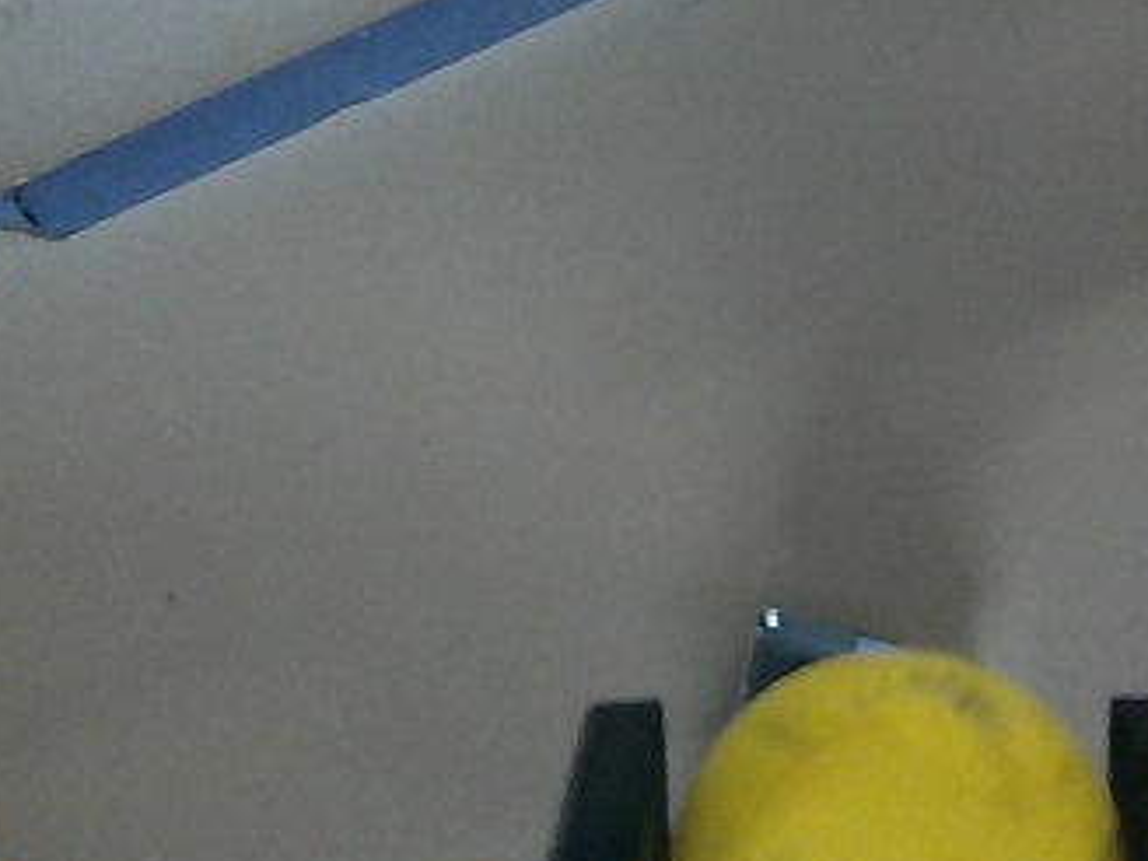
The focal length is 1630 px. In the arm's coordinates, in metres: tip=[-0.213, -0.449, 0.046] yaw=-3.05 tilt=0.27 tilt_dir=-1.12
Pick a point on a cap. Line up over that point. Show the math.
Cap: at (894, 859)
Where the gripper would land: (883, 799)
Error right in the image ≈ 0.002 m
Error up in the image ≈ -0.003 m
Image right, in the arm's axes = (cos(yaw), sin(yaw)) = (cos(-3.05), sin(-3.05)) = (-0.996, -0.091)
Image up, in the arm's axes = (-sin(yaw), cos(yaw)) = (0.091, -0.996)
Move = error right * image right + error up * image up = 0.002 * (-0.996, -0.091) + (-0.003) * (0.091, -0.996) = (-0.002, 0.003) m
Goal = tip + move = (-0.213, -0.449) + (-0.002, 0.003) = (-0.215, -0.446) m
Length of the move = sqrt((-0.002)^2 + 0.003^2) = 0.004 m
Already lined up (within 0.02 m)? 0.004 < 0.02, so yes
